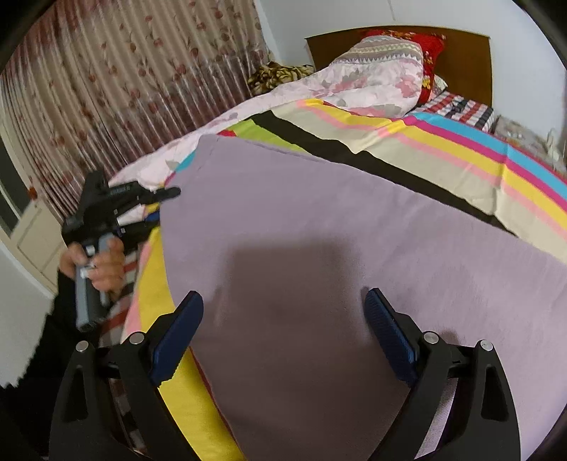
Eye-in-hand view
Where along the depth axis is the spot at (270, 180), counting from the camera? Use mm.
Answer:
206 mm
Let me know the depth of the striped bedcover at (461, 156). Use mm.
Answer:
194 mm
